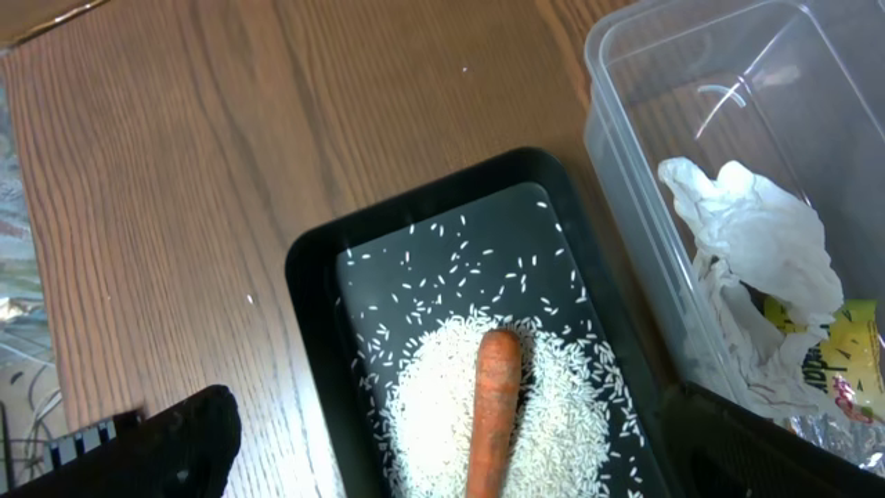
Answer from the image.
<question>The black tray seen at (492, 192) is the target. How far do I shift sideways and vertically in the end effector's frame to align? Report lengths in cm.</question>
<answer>Move the gripper 3.3cm right and 2.9cm down.</answer>
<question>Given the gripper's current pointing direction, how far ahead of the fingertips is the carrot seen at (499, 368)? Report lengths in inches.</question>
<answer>It's 5.4in.</answer>
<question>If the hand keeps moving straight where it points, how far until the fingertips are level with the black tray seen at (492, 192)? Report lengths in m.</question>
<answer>The black tray seen at (492, 192): 0.225m.</answer>
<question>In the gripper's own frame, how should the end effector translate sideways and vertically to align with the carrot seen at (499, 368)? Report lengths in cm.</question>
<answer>It's 3.2cm right and 10.8cm down.</answer>
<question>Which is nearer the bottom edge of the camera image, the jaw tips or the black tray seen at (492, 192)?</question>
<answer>The jaw tips are closer to the bottom edge than the black tray seen at (492, 192).</answer>
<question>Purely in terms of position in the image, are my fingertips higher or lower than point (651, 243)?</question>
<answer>In the image, the fingertips appear lower than point (651, 243).</answer>
